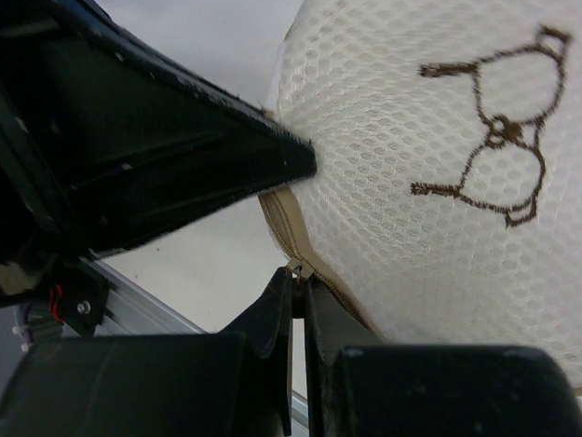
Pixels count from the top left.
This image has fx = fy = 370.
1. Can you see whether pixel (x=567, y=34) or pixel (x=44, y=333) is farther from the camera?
Pixel (x=44, y=333)
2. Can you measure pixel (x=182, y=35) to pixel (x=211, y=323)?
10.0 inches
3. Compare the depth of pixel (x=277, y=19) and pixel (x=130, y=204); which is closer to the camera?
Pixel (x=130, y=204)
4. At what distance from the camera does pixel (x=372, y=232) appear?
5.0 inches
